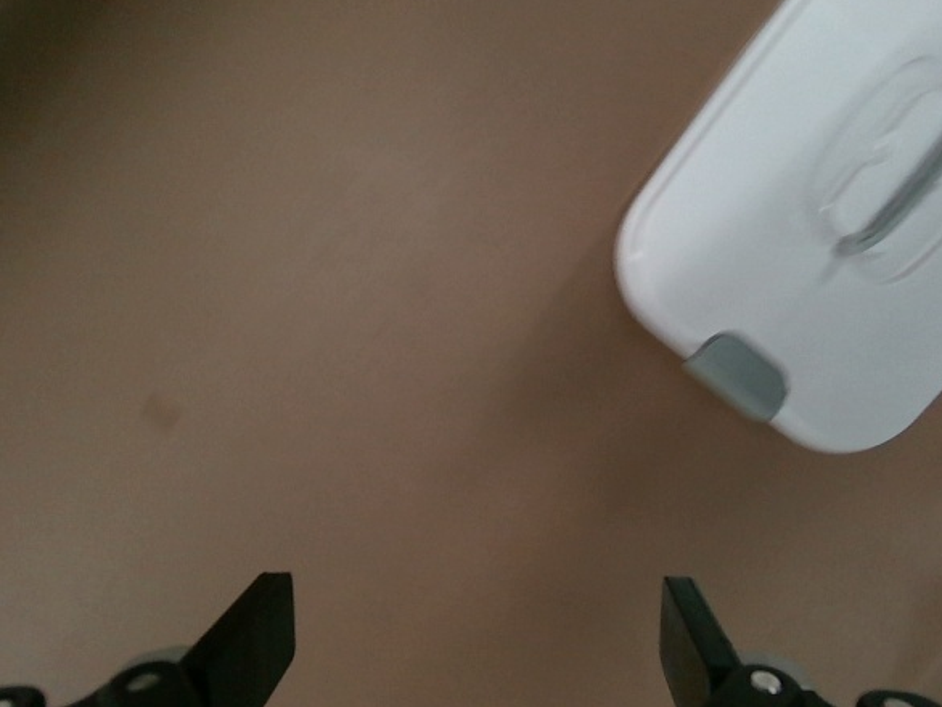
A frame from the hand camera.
The separation between the fingertips and the lid located at (852, 222) measures 13.2 in.
